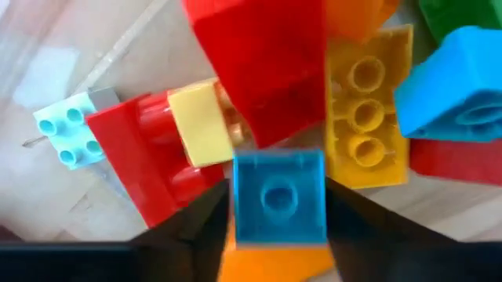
- how far is the hand from the small blue brick located at (x=278, y=197) at the finger tips
Answer in inches. Format: JSON
- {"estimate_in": 0.9}
